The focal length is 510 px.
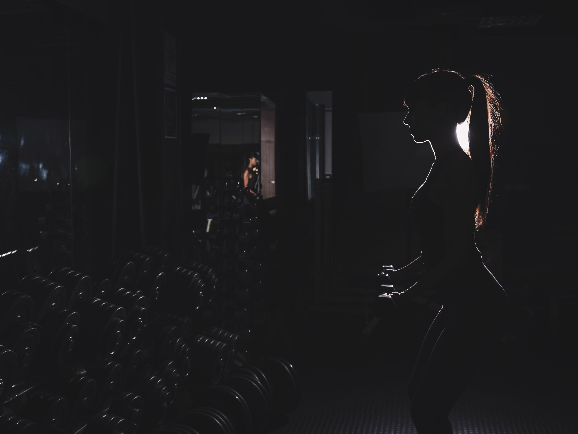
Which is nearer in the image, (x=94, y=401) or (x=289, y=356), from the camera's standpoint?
(x=94, y=401)

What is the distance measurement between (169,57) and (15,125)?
1.36 meters

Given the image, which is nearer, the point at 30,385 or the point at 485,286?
the point at 485,286

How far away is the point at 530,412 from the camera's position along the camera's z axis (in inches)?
103

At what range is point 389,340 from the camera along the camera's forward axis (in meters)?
3.83

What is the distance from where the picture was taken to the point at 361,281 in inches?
159

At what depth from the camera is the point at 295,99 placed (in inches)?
324

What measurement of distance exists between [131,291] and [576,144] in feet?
17.7

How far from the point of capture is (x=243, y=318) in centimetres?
315

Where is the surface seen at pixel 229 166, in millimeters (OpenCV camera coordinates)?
(-588, -503, 5113)

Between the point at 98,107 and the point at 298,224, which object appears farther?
the point at 298,224

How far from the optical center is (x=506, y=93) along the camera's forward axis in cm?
589

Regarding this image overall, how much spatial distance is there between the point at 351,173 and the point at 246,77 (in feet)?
5.09

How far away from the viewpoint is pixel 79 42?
3.19m

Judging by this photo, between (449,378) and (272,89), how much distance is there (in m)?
4.79

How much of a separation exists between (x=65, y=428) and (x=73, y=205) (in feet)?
5.59

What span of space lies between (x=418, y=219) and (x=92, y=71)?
2.72 m

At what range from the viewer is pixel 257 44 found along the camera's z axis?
214 inches

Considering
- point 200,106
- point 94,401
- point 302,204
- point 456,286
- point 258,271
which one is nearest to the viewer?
point 456,286

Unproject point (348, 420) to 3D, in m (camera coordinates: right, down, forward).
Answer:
(0.29, 1.01, 2.55)

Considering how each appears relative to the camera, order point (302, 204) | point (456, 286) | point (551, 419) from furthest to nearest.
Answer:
point (302, 204) > point (551, 419) > point (456, 286)

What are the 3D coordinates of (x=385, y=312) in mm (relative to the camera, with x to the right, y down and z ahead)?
(239, 236, 1266)

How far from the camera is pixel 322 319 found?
448 cm
